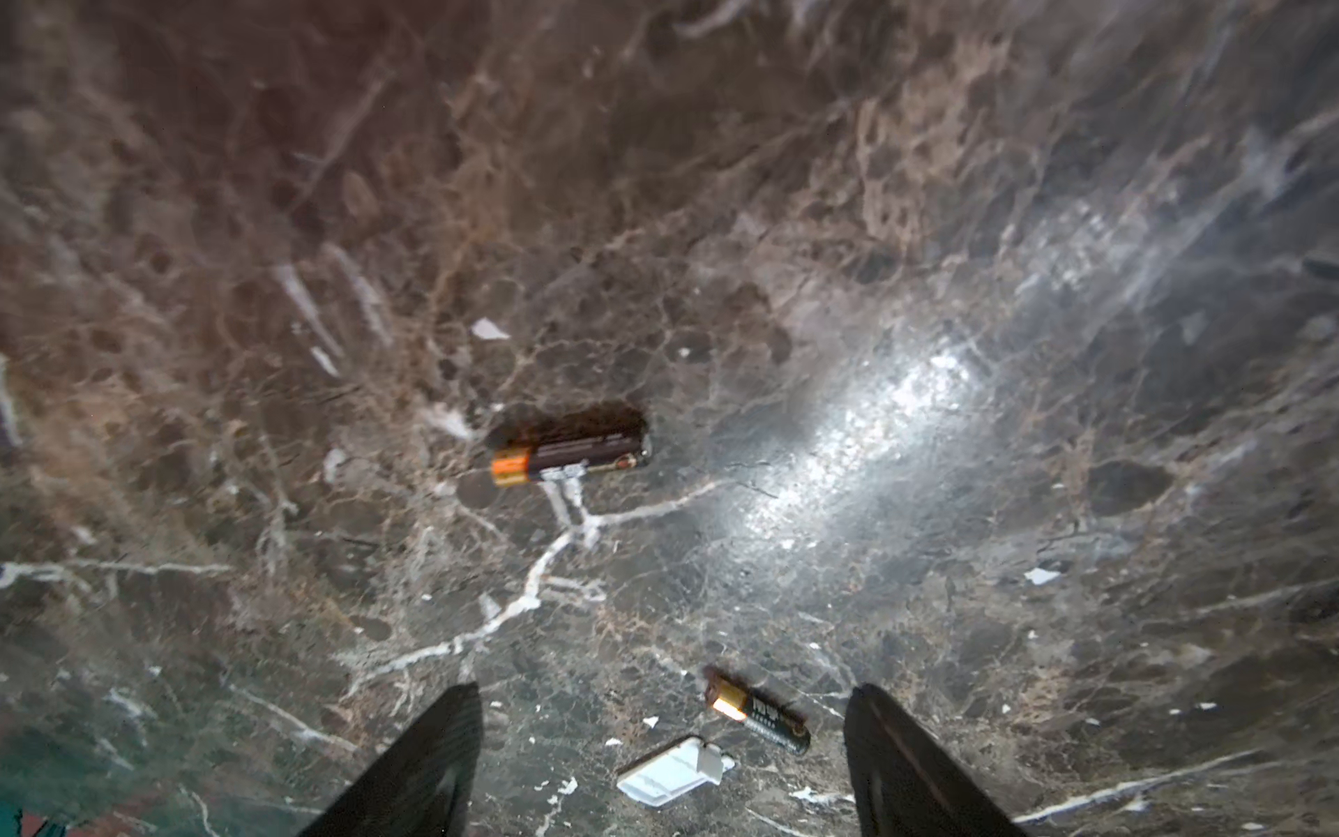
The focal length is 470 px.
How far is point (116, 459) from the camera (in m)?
0.159
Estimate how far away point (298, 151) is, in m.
0.099
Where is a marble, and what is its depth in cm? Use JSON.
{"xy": [936, 254], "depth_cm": 9.1}
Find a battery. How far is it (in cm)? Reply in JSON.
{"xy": [607, 451], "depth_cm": 11.6}
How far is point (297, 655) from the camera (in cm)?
21.2
